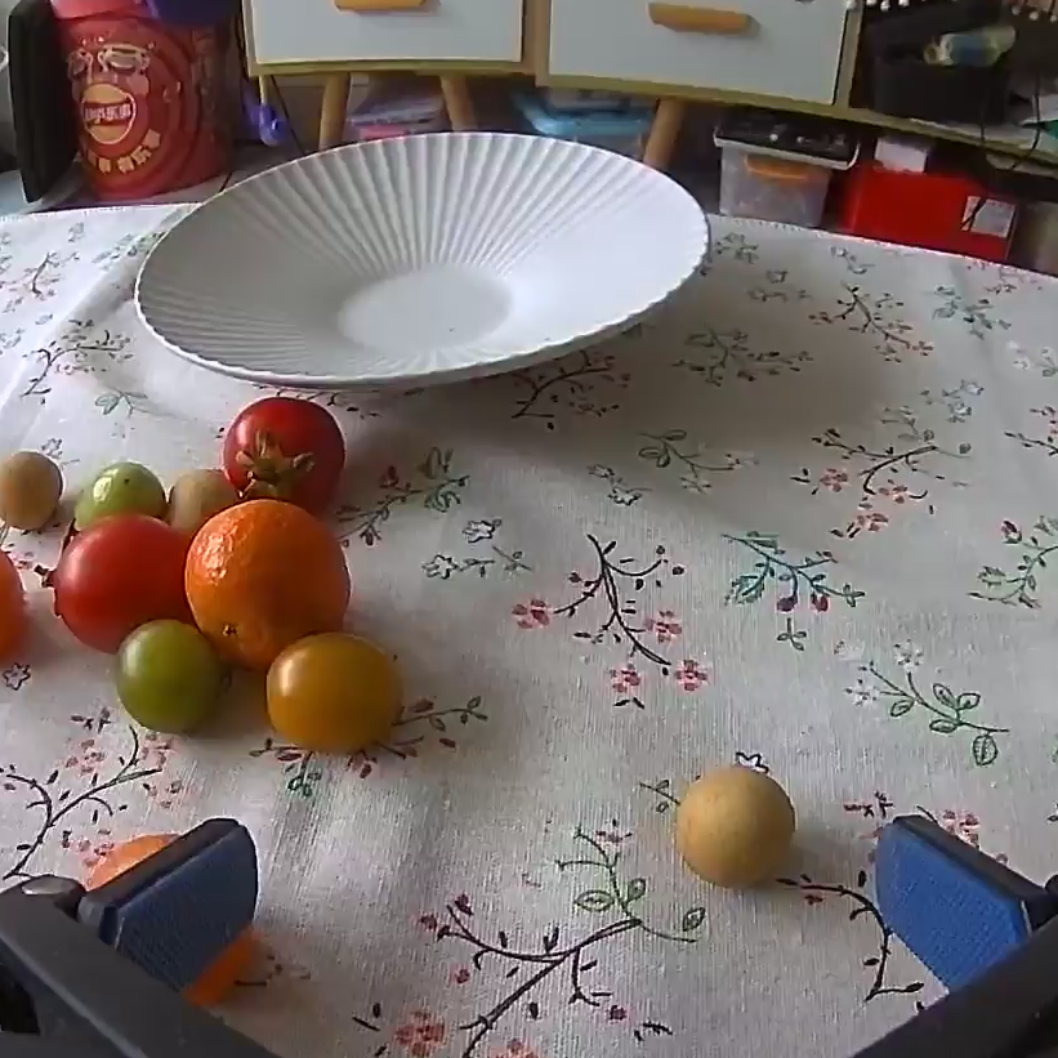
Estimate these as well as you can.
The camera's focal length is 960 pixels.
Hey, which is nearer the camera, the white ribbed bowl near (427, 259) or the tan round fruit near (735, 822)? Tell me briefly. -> Closer: the tan round fruit
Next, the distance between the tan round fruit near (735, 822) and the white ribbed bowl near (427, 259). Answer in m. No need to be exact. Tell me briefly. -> Straight line: 0.28 m.
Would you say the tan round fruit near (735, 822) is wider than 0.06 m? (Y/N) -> N
